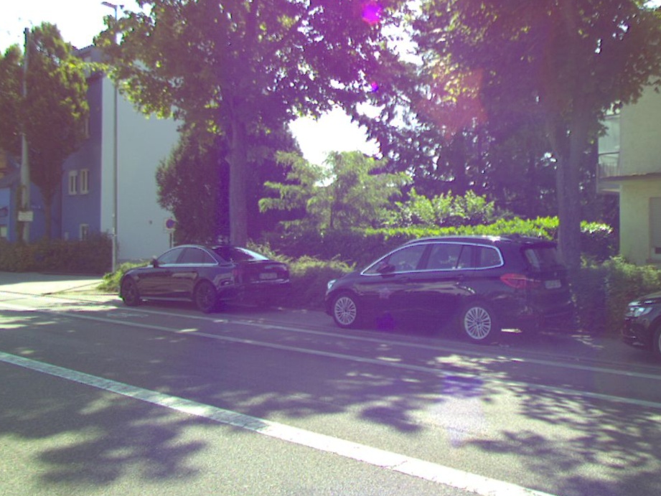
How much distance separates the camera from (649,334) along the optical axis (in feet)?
29.4

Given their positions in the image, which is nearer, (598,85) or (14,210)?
(598,85)

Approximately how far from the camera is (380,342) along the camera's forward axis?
36.6 feet

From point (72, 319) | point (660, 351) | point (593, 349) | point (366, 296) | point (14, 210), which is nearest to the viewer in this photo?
point (660, 351)

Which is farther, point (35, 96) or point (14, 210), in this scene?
point (14, 210)

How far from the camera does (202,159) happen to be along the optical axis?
25.2 meters

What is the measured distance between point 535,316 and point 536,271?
0.67 metres

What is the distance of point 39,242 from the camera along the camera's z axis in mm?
33196

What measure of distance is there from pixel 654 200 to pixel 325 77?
9.90m

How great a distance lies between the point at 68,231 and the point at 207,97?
19.5 metres

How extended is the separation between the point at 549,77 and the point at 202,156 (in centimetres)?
1534

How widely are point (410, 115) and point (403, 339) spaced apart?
86.8 ft

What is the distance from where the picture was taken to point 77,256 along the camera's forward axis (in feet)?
111

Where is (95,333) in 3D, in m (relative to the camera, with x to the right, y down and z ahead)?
(-3.71, 1.31, 11.69)

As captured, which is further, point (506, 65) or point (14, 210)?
point (14, 210)

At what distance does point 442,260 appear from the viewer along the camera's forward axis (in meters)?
11.6

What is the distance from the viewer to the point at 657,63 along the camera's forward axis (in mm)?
11143

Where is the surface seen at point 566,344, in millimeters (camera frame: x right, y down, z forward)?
(3619, 1429, 10788)

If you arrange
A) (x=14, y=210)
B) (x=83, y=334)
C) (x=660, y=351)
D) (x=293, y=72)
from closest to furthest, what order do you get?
(x=660, y=351) → (x=83, y=334) → (x=293, y=72) → (x=14, y=210)

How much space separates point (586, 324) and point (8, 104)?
29151mm

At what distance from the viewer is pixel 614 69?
38.7 ft

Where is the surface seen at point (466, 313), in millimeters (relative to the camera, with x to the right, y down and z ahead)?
(2087, 969, 10895)

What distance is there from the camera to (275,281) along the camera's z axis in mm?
15508
